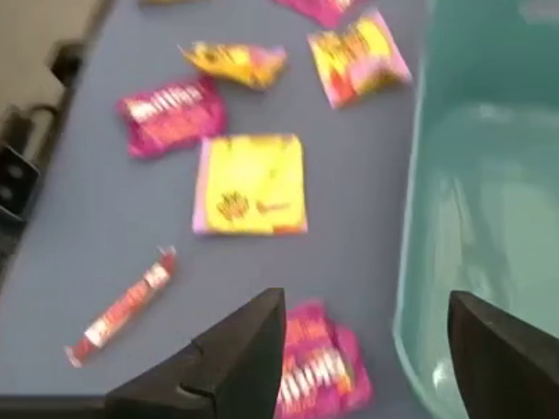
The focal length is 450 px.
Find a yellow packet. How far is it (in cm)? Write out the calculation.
Location: (251, 176)
Edge pixels: (197, 184), (303, 184)
Size in the image = 303 - 197 = 106 px
Real size ~ 7.8 cm
Distance from the camera = focal length * real size / size in the image = 450 * 7.8 / 106 = 33.1 cm
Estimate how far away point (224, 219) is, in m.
0.317
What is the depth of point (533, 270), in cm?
29.3
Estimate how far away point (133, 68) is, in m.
0.395
